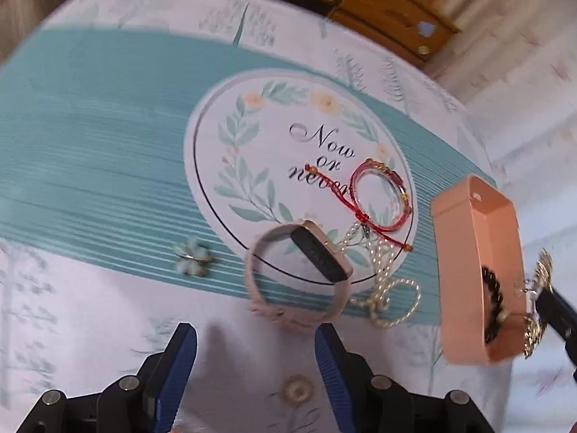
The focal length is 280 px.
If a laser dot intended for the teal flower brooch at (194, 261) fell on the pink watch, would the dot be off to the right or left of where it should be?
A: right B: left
A

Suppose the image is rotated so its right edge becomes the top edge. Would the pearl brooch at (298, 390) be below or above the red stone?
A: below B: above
B

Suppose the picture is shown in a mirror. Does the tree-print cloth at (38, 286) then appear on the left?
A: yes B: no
B

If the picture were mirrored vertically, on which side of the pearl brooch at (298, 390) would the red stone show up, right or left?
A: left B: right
A

